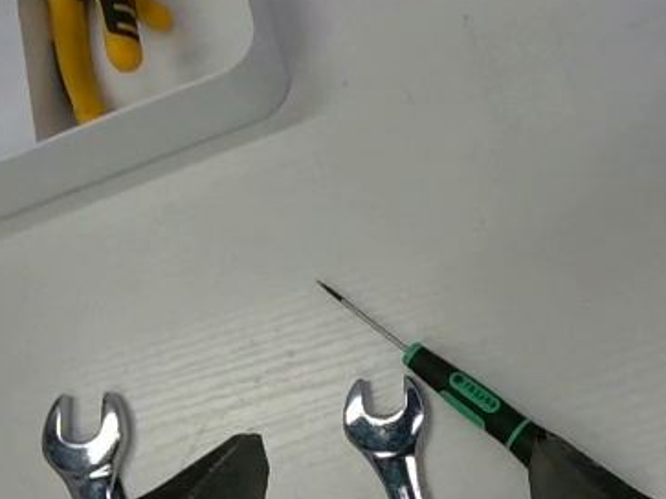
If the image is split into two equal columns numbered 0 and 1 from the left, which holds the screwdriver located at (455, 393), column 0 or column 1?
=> column 1
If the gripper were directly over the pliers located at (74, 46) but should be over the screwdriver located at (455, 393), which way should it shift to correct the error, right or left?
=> right
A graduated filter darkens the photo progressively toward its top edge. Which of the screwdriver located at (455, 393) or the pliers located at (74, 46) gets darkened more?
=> the pliers
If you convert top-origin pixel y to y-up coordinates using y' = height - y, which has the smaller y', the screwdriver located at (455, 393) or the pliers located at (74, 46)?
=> the screwdriver
